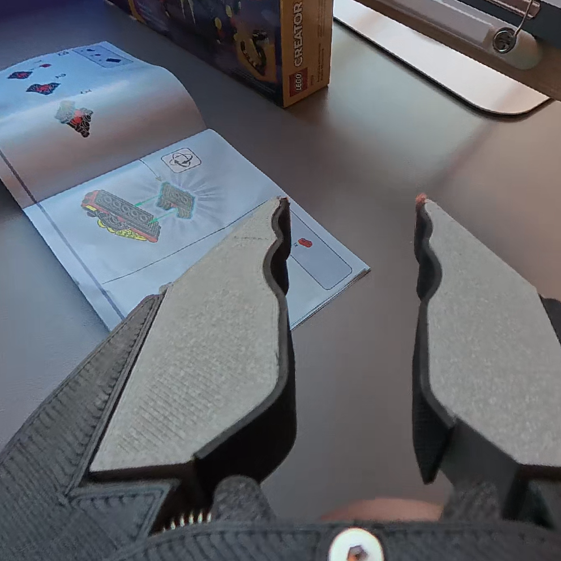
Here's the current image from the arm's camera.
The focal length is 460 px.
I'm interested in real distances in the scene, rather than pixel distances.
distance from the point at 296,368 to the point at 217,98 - 0.190 meters.
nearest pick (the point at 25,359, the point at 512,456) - The point at 512,456.
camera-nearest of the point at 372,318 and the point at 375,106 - The point at 372,318.
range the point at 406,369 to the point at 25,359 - 0.149 meters.
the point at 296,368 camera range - 0.188 meters.
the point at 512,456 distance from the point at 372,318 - 0.138 meters.
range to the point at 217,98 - 0.293 meters.
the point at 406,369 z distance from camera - 0.184 meters.
